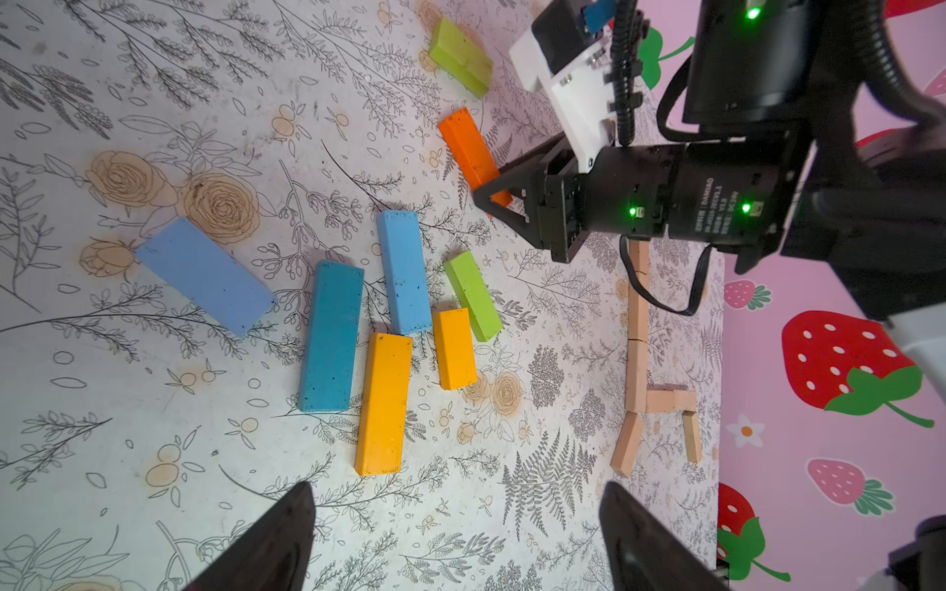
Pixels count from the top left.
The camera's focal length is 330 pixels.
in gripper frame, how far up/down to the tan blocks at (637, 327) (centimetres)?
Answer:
Down 14.0 cm.
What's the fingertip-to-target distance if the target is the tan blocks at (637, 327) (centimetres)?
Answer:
About 43.1 cm.
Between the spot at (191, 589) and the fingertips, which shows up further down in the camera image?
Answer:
The spot at (191, 589).
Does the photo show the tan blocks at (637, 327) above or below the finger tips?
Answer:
Above.
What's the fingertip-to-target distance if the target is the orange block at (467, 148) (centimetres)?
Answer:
About 26.2 cm.
